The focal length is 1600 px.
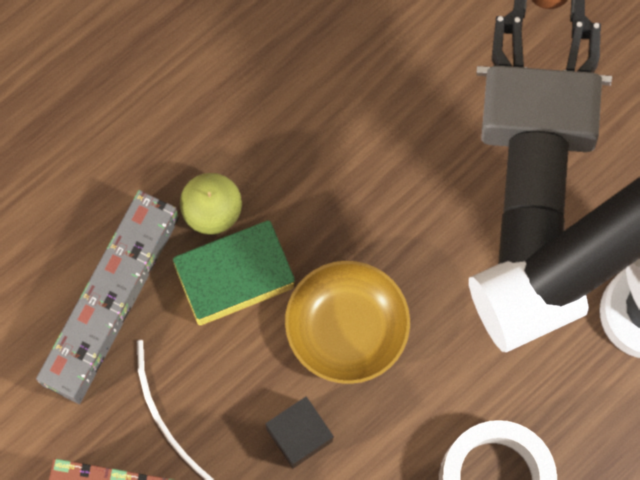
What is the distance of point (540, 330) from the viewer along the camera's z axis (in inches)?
52.52

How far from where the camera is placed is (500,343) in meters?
1.351

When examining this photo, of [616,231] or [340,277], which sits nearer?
[616,231]

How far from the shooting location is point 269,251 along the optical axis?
5.114 ft

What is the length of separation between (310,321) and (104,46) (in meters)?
0.358

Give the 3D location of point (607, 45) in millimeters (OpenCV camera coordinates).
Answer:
(298, -202, 1655)

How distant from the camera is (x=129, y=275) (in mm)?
1537

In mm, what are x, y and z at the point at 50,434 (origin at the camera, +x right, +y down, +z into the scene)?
(-261, 188, 1546)

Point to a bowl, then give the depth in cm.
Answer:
[347,322], 157.5 cm

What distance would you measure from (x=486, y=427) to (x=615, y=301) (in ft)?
0.595

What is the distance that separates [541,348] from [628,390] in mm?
94

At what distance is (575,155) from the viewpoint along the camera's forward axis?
5.334 feet

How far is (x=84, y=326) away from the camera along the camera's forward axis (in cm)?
152.4

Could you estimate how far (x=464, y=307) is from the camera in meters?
1.586

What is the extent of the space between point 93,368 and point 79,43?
13.56 inches

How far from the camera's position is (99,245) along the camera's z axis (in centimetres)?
159.2

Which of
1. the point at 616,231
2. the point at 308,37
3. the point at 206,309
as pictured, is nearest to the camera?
the point at 616,231

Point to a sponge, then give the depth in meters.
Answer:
(234,272), 1.553 meters

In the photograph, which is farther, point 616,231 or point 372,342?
point 372,342
